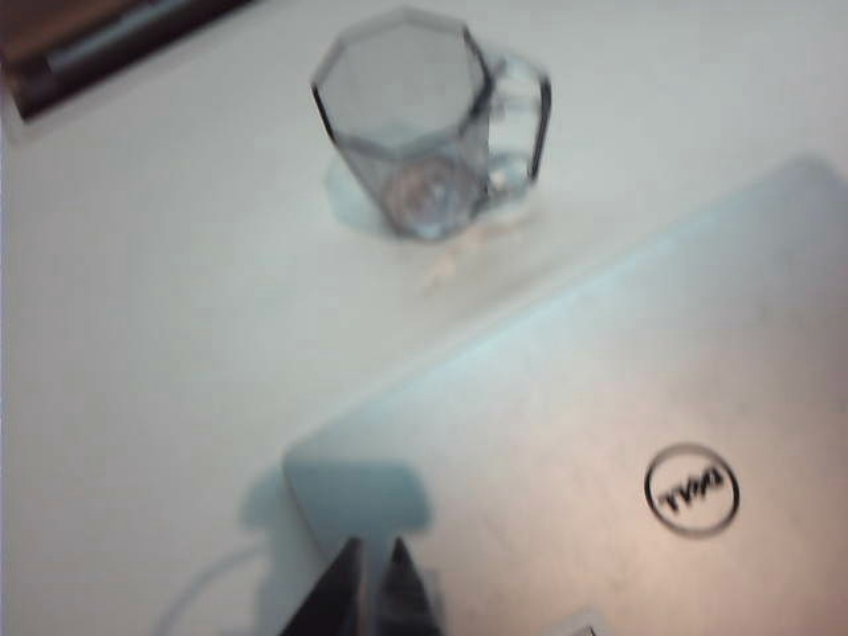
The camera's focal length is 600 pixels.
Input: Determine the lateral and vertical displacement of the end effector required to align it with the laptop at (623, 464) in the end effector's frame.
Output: To line the gripper up with the laptop at (623, 464) in its own frame, it should move 95 millimeters to the right and 115 millimeters down.
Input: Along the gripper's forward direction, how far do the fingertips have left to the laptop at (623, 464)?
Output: Only counting the approach direction, the laptop at (623, 464) is forward of the fingertip plane by 148 millimeters.
